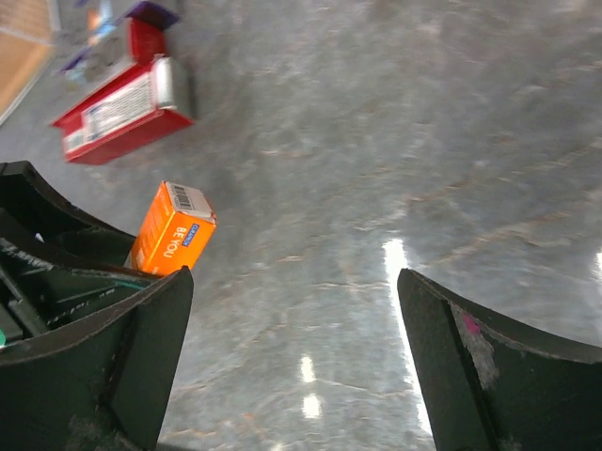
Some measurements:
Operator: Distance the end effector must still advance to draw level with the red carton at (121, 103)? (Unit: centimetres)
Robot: Approximately 23.2 centimetres.
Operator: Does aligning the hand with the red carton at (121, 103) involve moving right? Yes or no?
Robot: No
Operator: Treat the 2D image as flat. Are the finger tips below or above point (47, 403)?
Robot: Above.
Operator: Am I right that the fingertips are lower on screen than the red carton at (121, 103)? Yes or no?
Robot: Yes.
